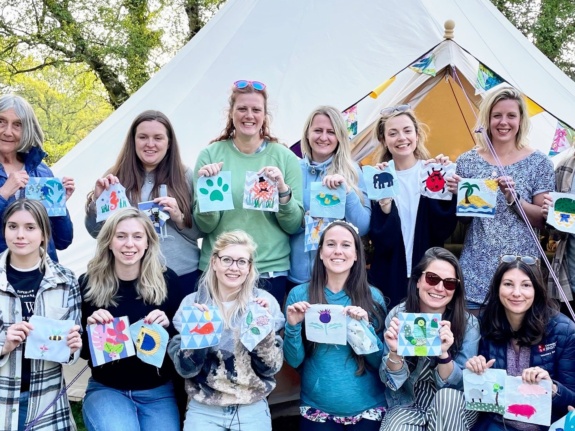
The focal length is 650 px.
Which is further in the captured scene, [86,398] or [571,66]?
[571,66]

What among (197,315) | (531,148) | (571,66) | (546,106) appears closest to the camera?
(197,315)

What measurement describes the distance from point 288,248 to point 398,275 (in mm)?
583

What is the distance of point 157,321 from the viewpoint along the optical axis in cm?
287

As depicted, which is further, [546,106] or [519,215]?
[546,106]

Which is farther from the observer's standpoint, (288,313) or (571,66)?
(571,66)

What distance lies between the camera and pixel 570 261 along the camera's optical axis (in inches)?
129

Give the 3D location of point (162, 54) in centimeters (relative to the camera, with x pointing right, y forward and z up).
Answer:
(-232, 1206, 299)

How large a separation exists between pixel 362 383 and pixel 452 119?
9.15ft

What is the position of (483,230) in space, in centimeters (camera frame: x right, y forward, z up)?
(98, 328, -7)

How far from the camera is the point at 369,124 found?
4.15 meters

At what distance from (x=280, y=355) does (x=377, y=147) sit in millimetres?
1421

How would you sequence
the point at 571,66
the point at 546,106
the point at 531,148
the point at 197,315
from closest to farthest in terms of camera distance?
the point at 197,315 < the point at 531,148 < the point at 546,106 < the point at 571,66

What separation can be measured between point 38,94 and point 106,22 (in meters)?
13.4

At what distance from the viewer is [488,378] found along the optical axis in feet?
8.93

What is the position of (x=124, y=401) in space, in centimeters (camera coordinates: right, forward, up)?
(-76, 303, -87)

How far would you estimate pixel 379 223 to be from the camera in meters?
3.31

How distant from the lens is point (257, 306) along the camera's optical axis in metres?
2.94

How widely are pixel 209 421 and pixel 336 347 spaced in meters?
0.68

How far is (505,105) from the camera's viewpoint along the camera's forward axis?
324 cm

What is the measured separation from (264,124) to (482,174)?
3.70 feet

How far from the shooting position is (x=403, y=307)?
118 inches

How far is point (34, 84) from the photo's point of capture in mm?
18234
